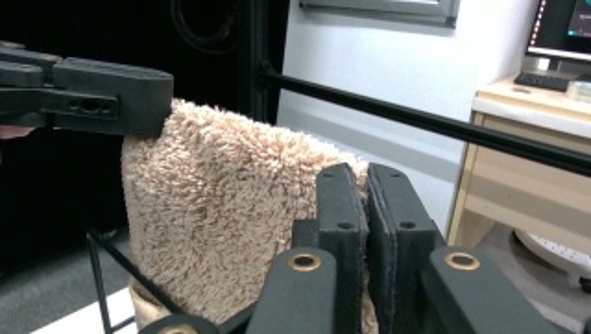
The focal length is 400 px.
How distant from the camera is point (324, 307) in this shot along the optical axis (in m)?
0.06

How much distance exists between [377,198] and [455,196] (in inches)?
54.07

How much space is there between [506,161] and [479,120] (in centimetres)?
15.8

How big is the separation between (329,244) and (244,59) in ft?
4.60

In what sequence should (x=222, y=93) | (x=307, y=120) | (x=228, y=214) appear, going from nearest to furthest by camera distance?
1. (x=228, y=214)
2. (x=222, y=93)
3. (x=307, y=120)

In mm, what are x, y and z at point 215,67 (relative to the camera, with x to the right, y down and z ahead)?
(-294, -369, 1513)

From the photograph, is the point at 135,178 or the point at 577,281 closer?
the point at 135,178

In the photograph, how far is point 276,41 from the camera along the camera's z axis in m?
1.45

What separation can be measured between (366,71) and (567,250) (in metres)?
1.05

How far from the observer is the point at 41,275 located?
4.999ft

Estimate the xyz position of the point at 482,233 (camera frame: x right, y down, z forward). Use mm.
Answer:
(827, 293, 1709)

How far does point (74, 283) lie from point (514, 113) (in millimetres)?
1585

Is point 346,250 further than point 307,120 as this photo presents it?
No

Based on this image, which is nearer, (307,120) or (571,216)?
(571,216)

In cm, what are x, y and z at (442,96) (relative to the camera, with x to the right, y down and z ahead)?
(47.3, -22.6, 126.3)

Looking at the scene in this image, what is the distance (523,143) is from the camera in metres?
0.86

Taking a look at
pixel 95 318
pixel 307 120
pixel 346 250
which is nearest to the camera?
pixel 346 250

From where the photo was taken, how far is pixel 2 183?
4.360 feet

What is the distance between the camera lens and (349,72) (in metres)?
1.48

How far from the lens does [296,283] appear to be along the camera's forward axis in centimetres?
6.4

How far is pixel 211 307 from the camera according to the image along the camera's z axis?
0.591ft

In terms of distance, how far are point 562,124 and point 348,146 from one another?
0.77 metres

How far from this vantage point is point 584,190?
1.09m
